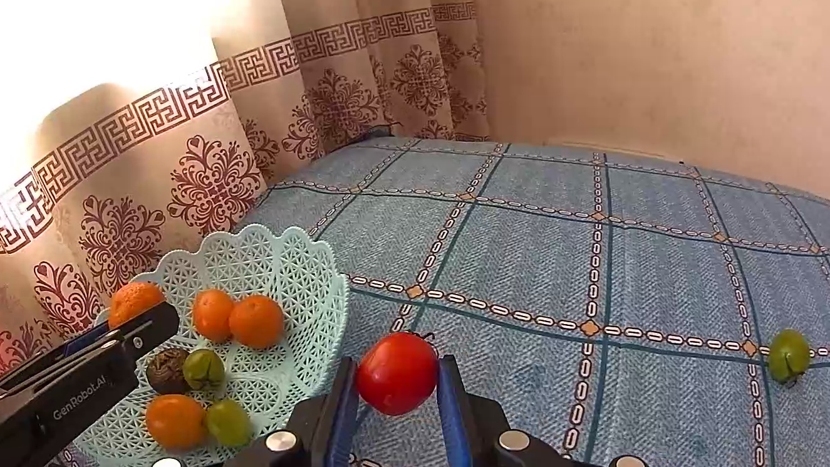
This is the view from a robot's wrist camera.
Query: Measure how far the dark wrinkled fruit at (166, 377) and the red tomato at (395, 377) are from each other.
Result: 203 mm.
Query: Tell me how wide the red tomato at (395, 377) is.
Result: 26 mm.
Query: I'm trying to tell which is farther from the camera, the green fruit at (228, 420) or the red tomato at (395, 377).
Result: The green fruit.
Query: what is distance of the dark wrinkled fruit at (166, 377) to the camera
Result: 226 mm.
